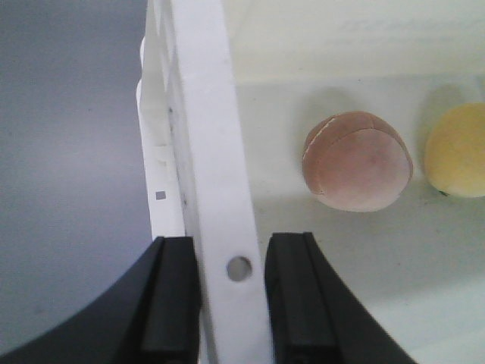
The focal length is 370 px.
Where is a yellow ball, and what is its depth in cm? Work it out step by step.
Pixel: (455, 145)
Opposite edges: (454, 108), (454, 194)
Size in the image = 194 - 108 = 86 px
True size ≈ 8.1 cm
Distance from the camera = focal length · true size / size in the image = 370 · 8.1 / 86 = 34.8 cm
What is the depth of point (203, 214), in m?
0.088
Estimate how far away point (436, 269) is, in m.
0.354
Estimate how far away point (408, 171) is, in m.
0.308
